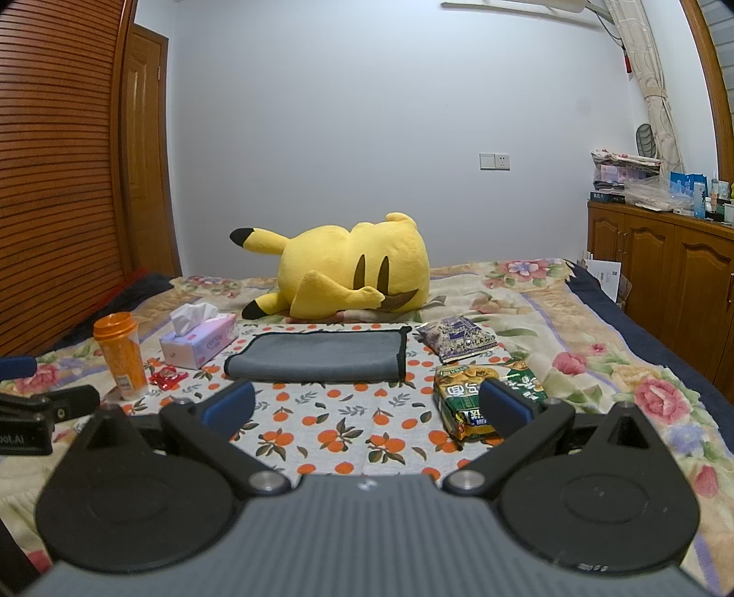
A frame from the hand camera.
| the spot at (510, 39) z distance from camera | 140 centimeters. |
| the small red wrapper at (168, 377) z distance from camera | 51 centimeters. |
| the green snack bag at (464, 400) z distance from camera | 38 centimeters. |
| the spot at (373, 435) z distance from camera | 39 centimeters. |
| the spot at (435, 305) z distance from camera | 87 centimeters. |
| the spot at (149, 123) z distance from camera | 154 centimeters. |
